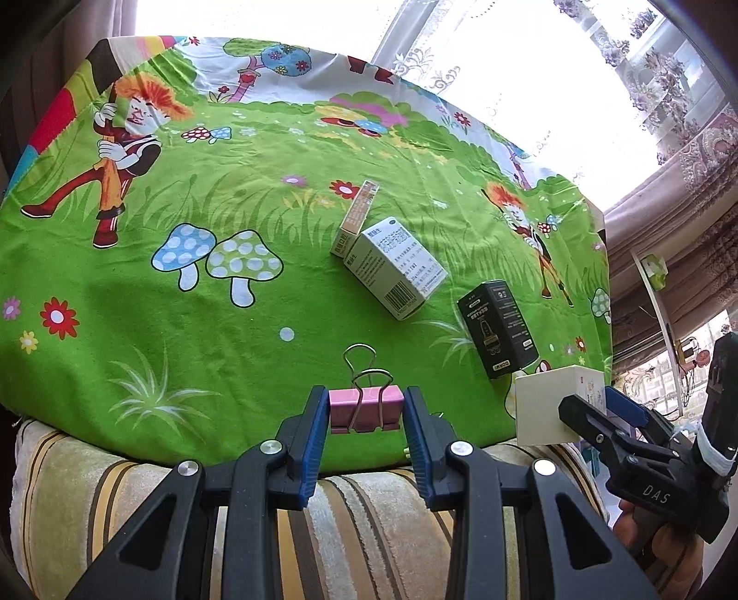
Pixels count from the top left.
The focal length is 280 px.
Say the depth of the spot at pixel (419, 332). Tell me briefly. Roughly 0.234 m from the viewpoint.
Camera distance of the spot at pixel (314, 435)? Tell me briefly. Roughly 0.088 m.
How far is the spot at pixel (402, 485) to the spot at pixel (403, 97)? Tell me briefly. Just about 0.611 m.
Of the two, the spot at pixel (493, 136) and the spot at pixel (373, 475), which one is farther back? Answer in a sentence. It would be the spot at pixel (493, 136).
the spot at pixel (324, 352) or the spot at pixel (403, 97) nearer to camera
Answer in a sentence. The spot at pixel (324, 352) is closer to the camera.
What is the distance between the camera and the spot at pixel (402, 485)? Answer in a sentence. The spot at pixel (402, 485) sits about 0.143 m away.
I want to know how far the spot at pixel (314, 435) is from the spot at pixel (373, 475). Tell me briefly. Approximately 0.089 m.
